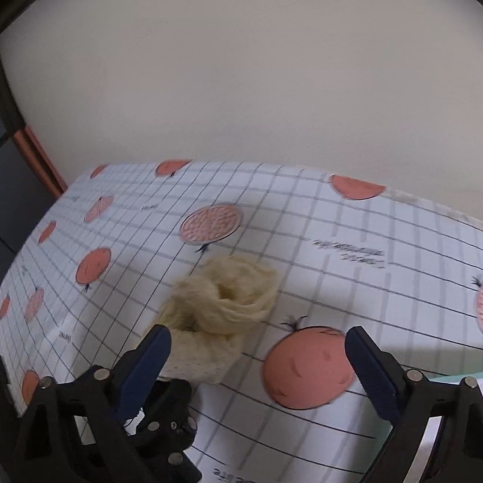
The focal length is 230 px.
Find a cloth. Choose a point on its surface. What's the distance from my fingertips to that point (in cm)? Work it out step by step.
Where the fingertips would meet: at (258, 325), depth ~ 12.9 cm
Cloth: at (209, 314), depth ~ 14.3 cm
Forward = object depth - fingertip depth = 14.3 - 12.9 = 1.4 cm
Right of the fingertips ~ -3.1 cm
Down from the fingertips ~ -0.3 cm
Total distance = sqrt(forward**2 + right**2 + down**2) = sqrt(1.4**2 + (-3.1)**2 + (-0.3)**2) = 3.4 cm
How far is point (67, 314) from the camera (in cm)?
21.4
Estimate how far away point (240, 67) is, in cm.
21.1
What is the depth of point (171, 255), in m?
0.23
